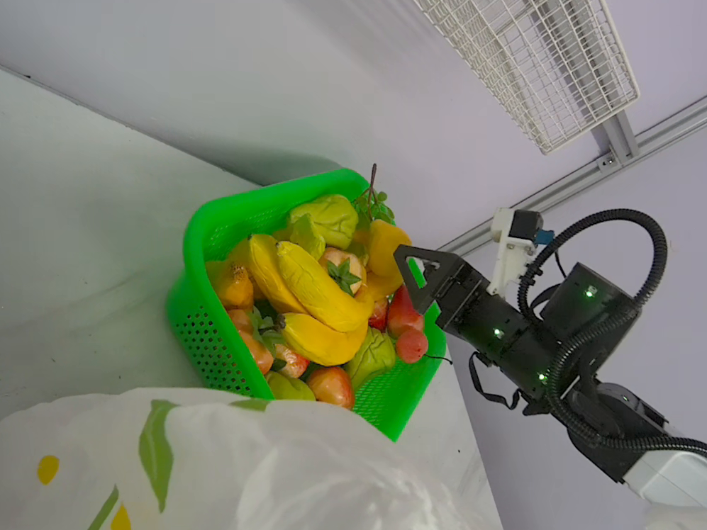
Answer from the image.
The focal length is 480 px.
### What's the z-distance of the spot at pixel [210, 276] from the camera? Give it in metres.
It's about 0.411 metres away.

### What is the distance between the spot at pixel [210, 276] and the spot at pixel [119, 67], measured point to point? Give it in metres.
The distance is about 0.218 metres.

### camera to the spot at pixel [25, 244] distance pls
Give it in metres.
0.363 metres, roughly.

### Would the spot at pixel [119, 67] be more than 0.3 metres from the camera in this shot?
yep

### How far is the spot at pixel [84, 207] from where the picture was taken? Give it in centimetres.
Approximately 41.7 centimetres.

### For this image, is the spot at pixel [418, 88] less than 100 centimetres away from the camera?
yep

